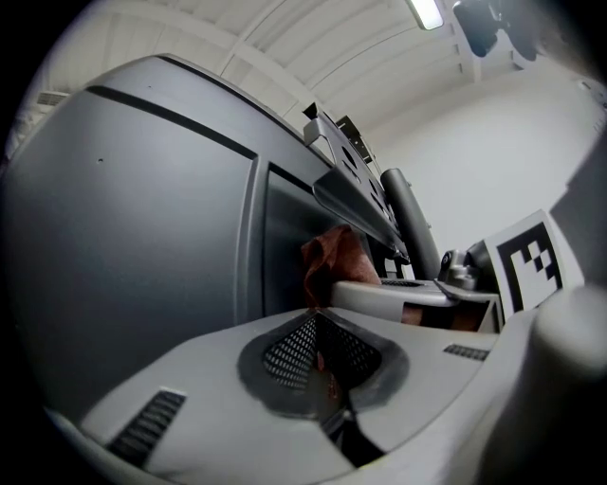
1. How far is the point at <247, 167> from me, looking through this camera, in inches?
5.5
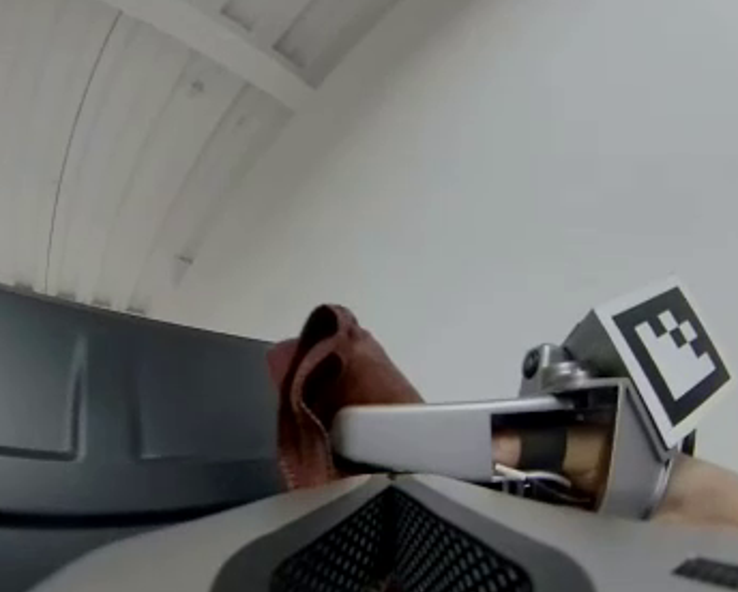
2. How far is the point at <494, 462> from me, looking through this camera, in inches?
4.5
